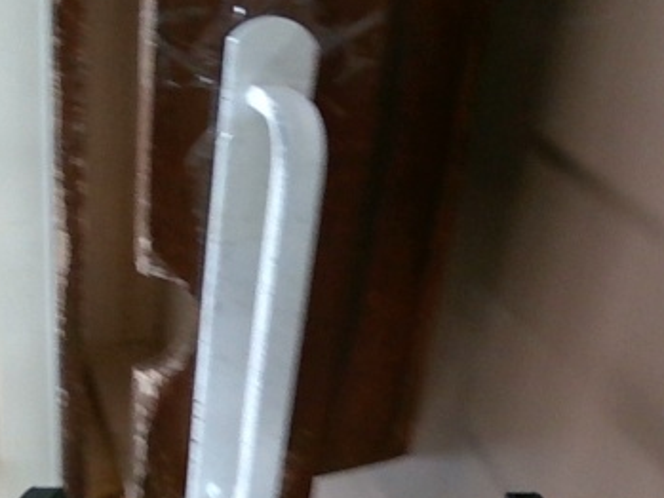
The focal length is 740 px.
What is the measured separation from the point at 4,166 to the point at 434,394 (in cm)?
26.9

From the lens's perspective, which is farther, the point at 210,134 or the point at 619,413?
the point at 619,413

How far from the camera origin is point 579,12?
0.314m

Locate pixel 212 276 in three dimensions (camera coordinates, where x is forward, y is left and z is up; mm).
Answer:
(260, 42, -10)

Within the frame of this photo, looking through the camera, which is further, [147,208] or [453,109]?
[453,109]

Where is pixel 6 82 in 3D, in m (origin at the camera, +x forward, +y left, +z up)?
(0.323, 0.144, 0.074)

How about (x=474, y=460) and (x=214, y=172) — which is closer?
(x=214, y=172)

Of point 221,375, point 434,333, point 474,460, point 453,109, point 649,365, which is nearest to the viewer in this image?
point 221,375

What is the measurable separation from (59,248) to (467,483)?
0.256m

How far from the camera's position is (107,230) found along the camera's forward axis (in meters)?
0.355

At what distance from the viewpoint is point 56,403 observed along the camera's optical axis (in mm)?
377

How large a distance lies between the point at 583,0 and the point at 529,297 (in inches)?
5.46

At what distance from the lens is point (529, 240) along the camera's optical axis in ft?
1.168

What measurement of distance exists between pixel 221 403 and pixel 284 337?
49 millimetres

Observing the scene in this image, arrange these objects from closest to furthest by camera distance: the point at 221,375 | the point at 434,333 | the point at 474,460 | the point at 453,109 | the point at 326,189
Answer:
the point at 221,375 < the point at 326,189 < the point at 453,109 < the point at 474,460 < the point at 434,333

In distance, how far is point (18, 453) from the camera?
1.236 feet

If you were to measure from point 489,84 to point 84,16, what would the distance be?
0.197 meters

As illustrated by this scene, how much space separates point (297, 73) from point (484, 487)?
0.882 feet

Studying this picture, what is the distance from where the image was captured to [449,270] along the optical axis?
0.421 meters

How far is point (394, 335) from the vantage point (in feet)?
1.438

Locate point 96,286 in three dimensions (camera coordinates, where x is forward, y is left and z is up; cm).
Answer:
(36.2, 11.6, -1.8)

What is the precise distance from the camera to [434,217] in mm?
410

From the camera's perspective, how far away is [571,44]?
0.321m
